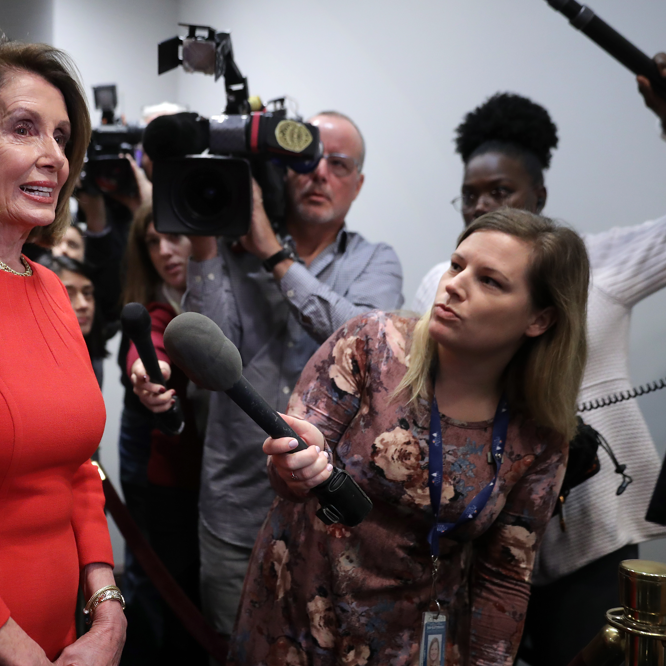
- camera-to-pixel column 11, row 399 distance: 1.1 metres.
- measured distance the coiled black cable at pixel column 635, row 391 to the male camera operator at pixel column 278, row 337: 0.6 metres.
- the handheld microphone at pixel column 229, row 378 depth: 1.1 metres.
